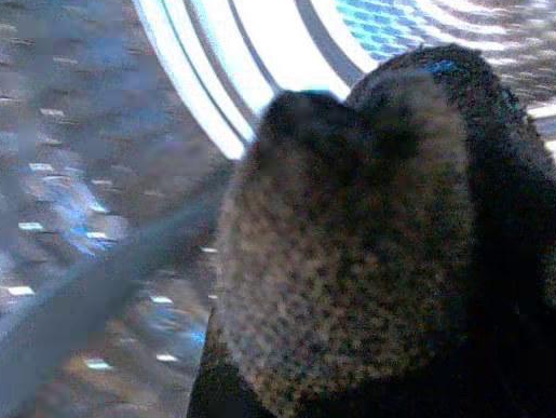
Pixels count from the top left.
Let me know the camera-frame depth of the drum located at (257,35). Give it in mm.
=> 402 millimetres.
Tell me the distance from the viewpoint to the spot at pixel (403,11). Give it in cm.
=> About 37.2 centimetres.
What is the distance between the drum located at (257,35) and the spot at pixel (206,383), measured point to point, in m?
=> My estimate is 0.388 metres.
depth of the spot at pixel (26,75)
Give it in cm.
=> It's roughly 30.4 centimetres from the lens.
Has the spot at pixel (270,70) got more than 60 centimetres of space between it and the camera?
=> no
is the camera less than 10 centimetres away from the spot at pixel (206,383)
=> yes
